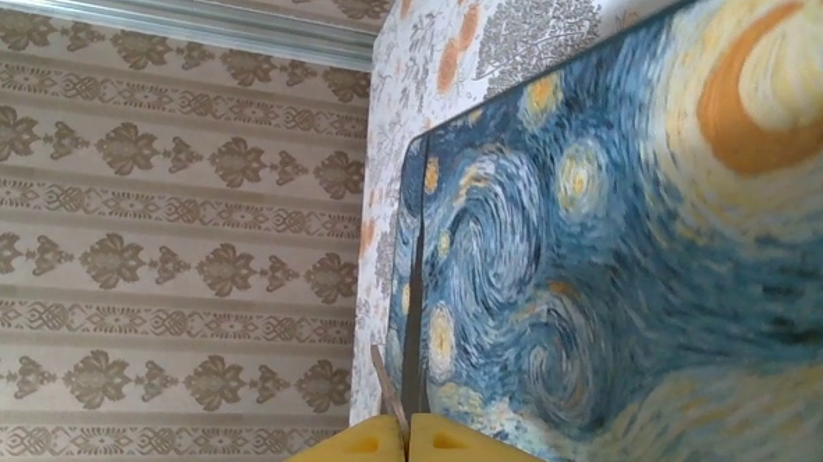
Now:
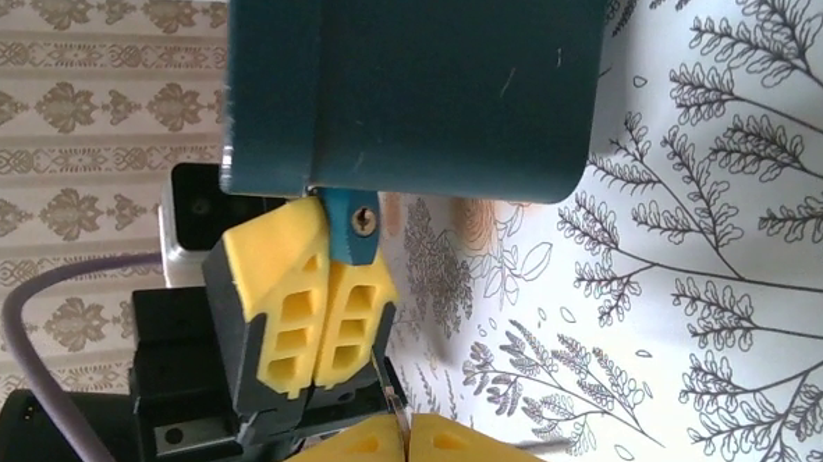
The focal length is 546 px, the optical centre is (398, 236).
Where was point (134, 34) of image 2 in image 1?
[208, 82]
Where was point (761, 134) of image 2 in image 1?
out of view
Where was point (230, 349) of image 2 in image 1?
out of view
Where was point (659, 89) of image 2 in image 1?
out of view
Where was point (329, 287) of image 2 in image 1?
out of view
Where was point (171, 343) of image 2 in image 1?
out of view
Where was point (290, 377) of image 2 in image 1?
out of view
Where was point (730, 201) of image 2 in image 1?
out of view
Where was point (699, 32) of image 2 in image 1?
out of view
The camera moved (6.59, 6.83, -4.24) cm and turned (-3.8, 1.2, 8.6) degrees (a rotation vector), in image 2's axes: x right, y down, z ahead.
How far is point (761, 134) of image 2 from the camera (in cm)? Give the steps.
Match in image 1: out of view, so can't triangulate
Depth ≈ 9.1 cm
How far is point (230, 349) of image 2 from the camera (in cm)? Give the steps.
Match in image 1: out of view, so can't triangulate
Depth ≈ 17.5 cm
